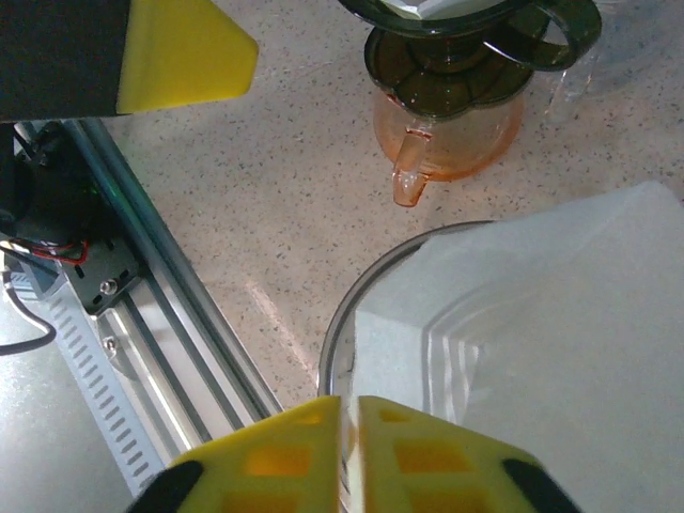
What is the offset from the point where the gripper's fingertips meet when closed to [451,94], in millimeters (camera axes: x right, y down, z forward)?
(55, -122, 125)

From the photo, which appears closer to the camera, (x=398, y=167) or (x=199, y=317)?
(x=398, y=167)

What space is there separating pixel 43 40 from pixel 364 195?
251 millimetres

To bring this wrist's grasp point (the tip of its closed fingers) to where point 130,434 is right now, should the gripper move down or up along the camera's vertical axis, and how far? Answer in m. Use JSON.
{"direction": "down", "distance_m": 0.114}

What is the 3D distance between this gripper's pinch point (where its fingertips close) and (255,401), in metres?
0.256

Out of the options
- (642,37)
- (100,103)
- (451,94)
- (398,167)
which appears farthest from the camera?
(642,37)

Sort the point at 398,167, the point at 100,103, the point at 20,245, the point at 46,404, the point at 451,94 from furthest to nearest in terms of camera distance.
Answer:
the point at 46,404 → the point at 20,245 → the point at 398,167 → the point at 451,94 → the point at 100,103

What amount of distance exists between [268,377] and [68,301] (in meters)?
0.218

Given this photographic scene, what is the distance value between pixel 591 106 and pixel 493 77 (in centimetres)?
11.9

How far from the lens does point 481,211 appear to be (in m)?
0.298

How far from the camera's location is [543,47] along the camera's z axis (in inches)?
6.97

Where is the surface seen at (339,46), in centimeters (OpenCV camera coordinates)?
(-0.4, -17.8, 34.6)

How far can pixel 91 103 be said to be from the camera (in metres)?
0.094

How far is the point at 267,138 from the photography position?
13.93 inches

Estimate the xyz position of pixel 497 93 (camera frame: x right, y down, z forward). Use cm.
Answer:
(7.9, -8.6, 21.4)

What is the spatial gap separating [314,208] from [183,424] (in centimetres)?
20.7

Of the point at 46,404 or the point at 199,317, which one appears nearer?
the point at 199,317

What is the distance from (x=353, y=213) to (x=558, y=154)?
15.1cm

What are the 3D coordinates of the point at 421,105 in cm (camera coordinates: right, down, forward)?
(4.1, -8.3, 22.1)

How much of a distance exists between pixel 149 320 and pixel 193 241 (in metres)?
0.080

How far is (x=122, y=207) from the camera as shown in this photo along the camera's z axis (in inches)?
15.02

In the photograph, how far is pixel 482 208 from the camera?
0.298m

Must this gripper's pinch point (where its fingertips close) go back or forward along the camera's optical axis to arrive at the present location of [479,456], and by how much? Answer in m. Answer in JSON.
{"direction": "back", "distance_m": 0.029}

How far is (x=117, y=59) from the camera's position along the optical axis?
91 mm

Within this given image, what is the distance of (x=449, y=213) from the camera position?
304mm

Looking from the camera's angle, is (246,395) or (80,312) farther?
(80,312)

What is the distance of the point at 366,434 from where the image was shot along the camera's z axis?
0.234ft
